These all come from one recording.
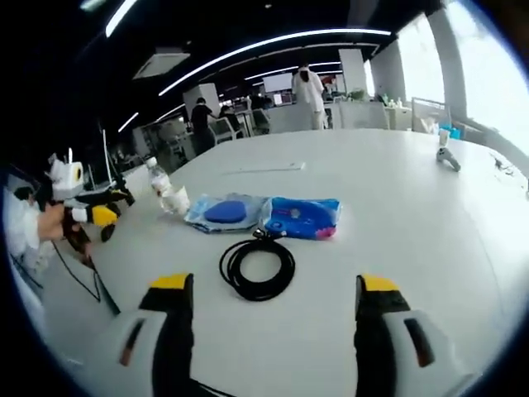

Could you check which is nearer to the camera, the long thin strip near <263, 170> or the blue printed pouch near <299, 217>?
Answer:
The closer one is the blue printed pouch.
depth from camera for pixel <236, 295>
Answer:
Roughly 8.7 inches.
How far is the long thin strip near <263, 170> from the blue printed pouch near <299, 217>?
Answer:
I get 12.2 inches.
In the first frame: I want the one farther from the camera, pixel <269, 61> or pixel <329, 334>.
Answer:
Pixel <269, 61> is further.
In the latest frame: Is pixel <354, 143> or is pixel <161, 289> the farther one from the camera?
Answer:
pixel <354, 143>
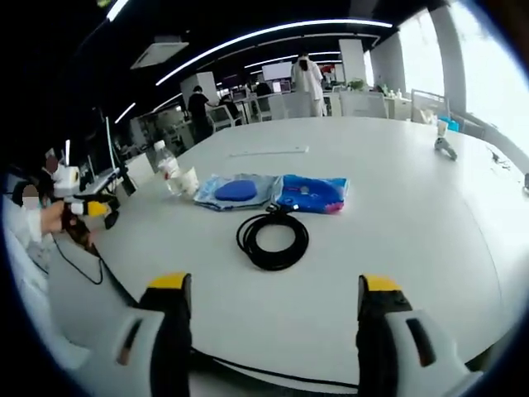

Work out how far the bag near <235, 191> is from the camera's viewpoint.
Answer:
I'd say 15.9 inches.
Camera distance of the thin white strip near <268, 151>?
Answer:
Maybe 23.9 inches.
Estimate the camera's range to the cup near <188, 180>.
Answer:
I'd say 16.3 inches.
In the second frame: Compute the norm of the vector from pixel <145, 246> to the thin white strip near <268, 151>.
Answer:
Roughly 19.5 inches.
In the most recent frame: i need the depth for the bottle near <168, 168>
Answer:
16.5 inches from the camera.
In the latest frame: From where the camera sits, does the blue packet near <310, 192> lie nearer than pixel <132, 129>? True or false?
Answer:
true
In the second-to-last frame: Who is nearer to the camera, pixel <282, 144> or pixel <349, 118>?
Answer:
It's pixel <282, 144>.
